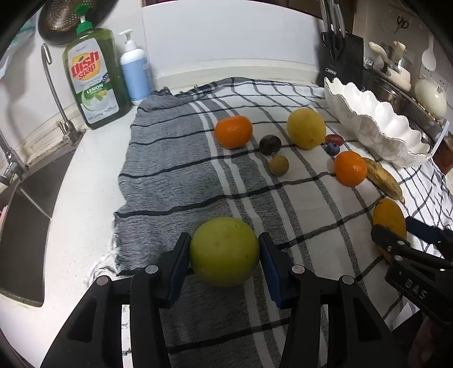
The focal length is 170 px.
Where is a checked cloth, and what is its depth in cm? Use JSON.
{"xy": [178, 180], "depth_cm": 18.7}
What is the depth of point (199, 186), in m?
0.182
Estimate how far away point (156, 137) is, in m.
0.237
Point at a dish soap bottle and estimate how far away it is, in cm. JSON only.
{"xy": [109, 87], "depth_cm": 24.0}
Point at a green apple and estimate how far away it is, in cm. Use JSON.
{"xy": [224, 245], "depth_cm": 9.2}
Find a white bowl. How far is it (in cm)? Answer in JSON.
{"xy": [345, 101], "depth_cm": 19.6}
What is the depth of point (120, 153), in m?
0.230
